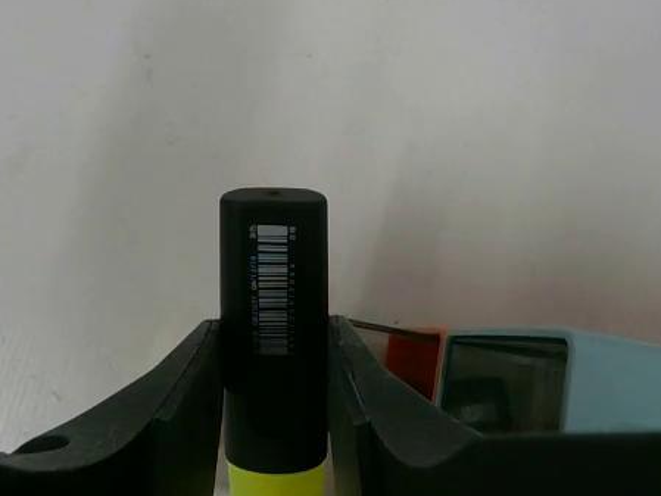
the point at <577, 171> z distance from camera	27.3 cm.
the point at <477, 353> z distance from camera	14.7 cm.
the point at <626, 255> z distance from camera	27.1 cm.
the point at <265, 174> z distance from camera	25.3 cm.
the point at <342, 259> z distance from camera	25.2 cm.
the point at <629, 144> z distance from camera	27.9 cm.
